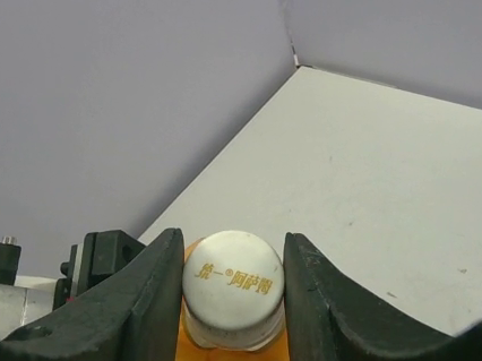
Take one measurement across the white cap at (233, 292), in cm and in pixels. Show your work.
Physical span ≈ 3.2 cm
Edge pixels: (233, 231), (233, 349)
Span in the image = 349 - 231 = 118 px
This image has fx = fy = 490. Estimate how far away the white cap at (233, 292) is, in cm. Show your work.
Depth = focal length × physical span / span in the image = 490 × 3.2 / 118 = 13.3 cm
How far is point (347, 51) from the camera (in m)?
0.88
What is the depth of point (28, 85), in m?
0.59
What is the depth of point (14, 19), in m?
0.55
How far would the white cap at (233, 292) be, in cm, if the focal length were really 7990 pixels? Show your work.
Depth = focal length × physical span / span in the image = 7990 × 3.2 / 118 = 216.7 cm
